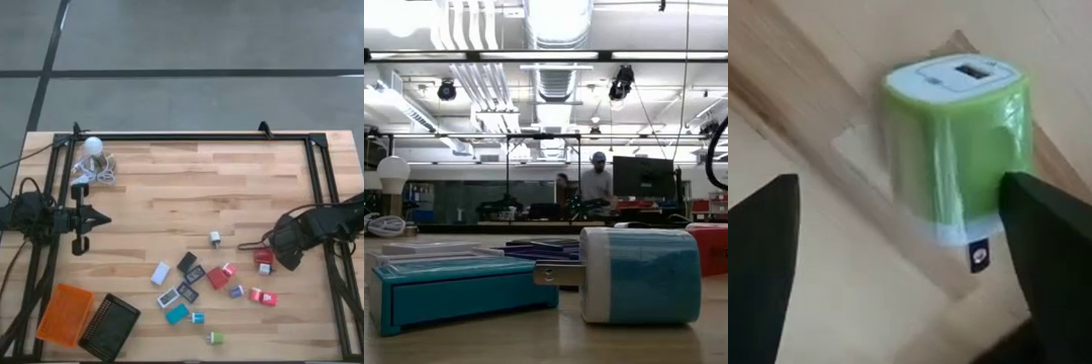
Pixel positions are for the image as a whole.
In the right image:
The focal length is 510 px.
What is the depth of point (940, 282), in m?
0.157
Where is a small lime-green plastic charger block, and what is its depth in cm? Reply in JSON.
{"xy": [958, 156], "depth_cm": 10.8}
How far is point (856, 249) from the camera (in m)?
0.147
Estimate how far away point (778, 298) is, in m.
0.088
